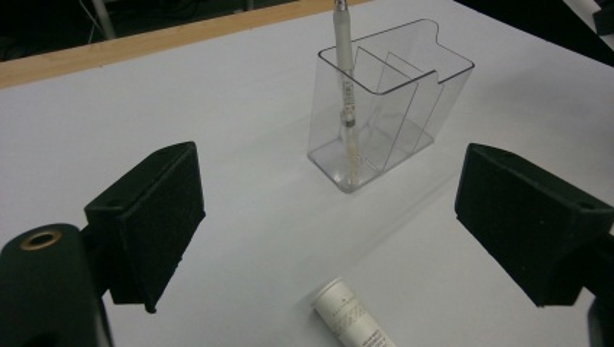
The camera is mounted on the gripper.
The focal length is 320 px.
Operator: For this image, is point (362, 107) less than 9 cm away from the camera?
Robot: No
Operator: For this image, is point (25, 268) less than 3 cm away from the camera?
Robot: No
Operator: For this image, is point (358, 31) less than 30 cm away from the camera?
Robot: No
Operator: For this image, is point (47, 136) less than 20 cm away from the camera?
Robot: No
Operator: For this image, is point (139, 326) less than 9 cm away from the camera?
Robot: No
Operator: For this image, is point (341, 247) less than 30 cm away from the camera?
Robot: Yes
